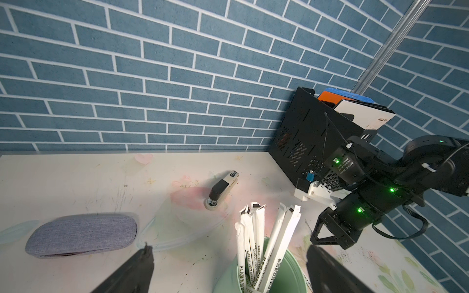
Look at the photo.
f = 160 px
Estimate the straight-line distance from the gripper tips to the grey fabric case seen at (80, 234). Answer in centimeters. Format: JSON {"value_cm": 36.2}
